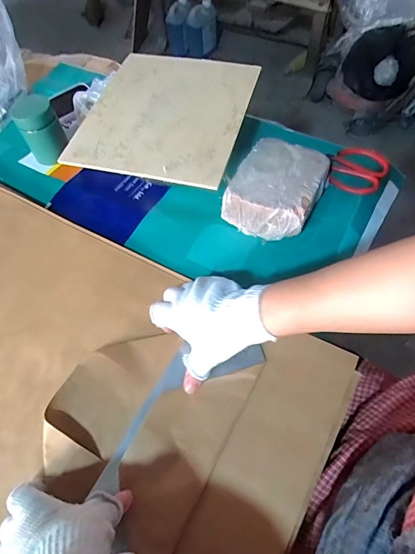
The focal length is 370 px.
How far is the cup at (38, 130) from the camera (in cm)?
61.1
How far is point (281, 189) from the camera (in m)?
0.51
